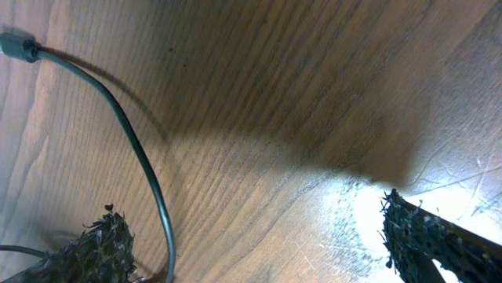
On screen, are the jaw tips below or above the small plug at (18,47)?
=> below
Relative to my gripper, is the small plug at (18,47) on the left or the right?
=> left
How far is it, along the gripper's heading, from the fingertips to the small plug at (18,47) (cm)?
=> 10.3
